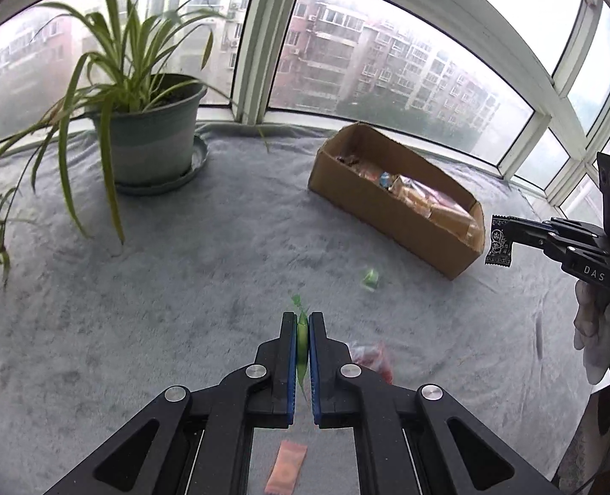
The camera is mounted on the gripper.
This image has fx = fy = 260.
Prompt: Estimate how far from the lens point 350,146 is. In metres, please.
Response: approximately 0.438 m

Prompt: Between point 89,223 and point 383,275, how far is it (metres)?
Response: approximately 0.355 m

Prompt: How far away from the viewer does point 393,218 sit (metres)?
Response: approximately 0.315 m

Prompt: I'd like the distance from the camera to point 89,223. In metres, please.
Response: approximately 0.228 m

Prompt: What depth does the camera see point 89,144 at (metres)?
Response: approximately 0.299 m

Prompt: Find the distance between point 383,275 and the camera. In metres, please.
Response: approximately 0.296 m

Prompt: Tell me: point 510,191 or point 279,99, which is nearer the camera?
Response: point 279,99

